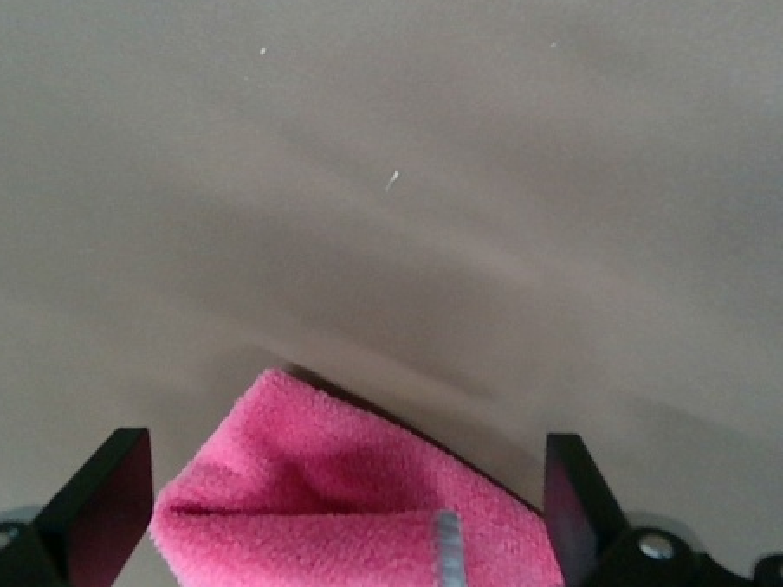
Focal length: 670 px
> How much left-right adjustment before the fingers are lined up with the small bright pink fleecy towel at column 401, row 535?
Right: 1.1 cm.
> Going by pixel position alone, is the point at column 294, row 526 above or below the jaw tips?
Below.
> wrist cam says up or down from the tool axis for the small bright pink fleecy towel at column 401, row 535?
Down.
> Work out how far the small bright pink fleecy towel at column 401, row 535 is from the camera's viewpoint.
15.9 cm.
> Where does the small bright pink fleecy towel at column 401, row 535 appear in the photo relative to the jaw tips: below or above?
Below.
